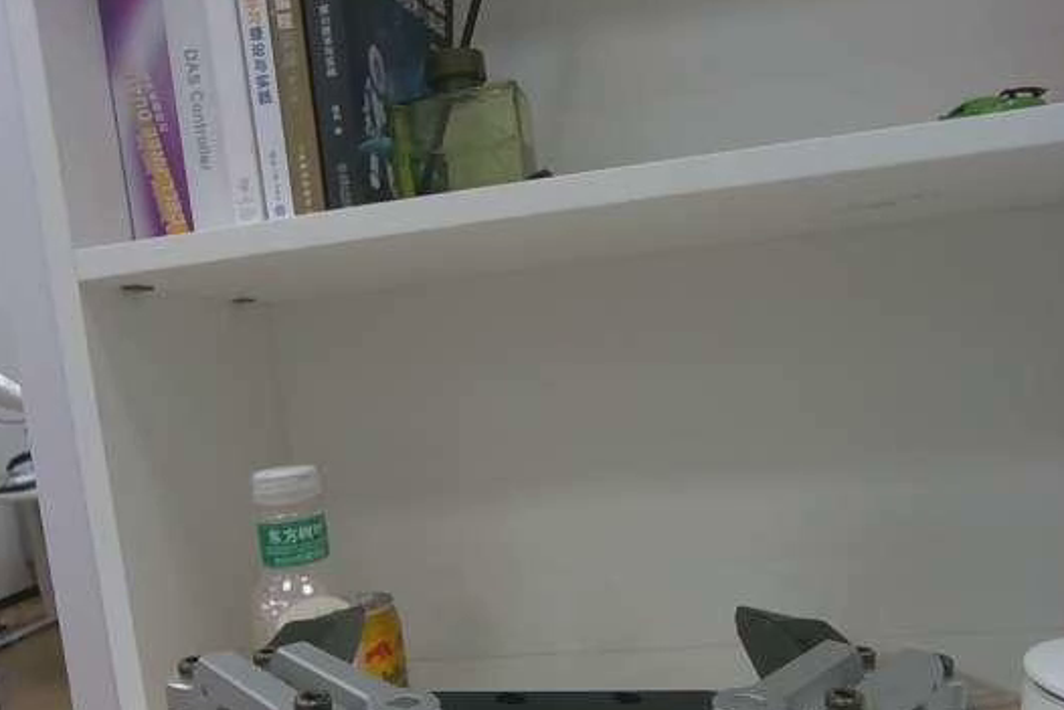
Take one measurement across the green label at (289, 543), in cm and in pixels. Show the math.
Real size ≈ 3.8 cm
Edge pixels: (262, 548), (325, 537)
Apparent size = √((325 − 262)² + (548 − 537)²) = 64 px
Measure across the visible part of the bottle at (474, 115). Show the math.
Real size ≈ 9.1 cm
Edge pixels: (393, 126), (528, 109)
Apparent size = √((528 − 393)² + (126 − 109)²) = 136 px
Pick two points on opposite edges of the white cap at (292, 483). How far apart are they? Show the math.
Real size ≈ 3.9 cm
Edge pixels: (254, 488), (321, 481)
Apparent size = √((321 − 254)² + (488 − 481)²) = 67 px
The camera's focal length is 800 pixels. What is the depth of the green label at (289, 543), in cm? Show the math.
Depth = focal length × real size / apparent size = 800 × 3.8 / 64 = 47.5 cm
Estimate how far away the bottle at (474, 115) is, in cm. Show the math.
Depth = focal length × real size / apparent size = 800 × 9.1 / 136 = 53.5 cm
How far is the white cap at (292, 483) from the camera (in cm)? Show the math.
Depth = focal length × real size / apparent size = 800 × 3.9 / 67 = 46.6 cm
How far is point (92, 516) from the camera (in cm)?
47.3
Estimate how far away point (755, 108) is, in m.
0.610
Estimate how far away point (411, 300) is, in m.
0.667
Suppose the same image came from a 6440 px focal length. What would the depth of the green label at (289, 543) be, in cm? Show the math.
Depth = focal length × real size / apparent size = 6440 × 3.8 / 64 = 382.4 cm
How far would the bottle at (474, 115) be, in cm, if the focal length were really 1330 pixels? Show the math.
Depth = focal length × real size / apparent size = 1330 × 9.1 / 136 = 89.0 cm
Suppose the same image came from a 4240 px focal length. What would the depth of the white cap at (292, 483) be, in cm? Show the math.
Depth = focal length × real size / apparent size = 4240 × 3.9 / 67 = 246.8 cm
